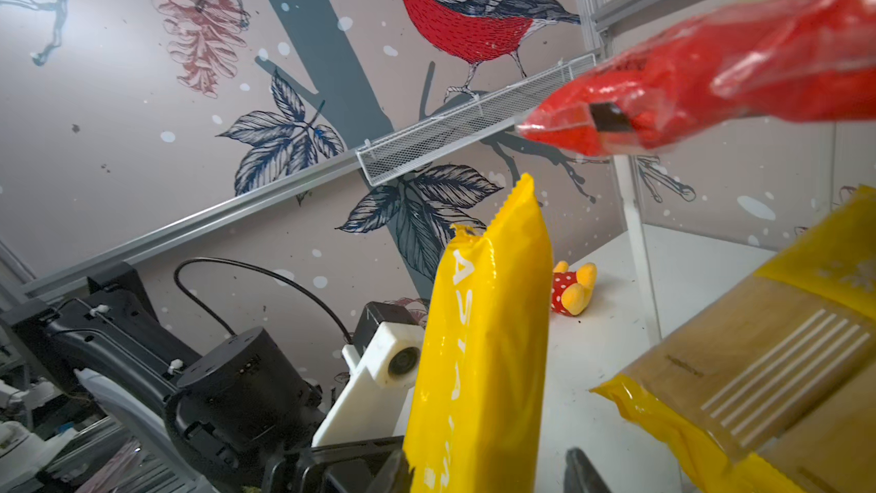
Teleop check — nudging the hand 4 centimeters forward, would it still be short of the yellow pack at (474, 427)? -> No.
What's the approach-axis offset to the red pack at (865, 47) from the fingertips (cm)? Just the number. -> 1.8
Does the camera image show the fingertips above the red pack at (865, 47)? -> No.
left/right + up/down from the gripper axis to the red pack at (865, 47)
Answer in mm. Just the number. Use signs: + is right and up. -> 76, 93
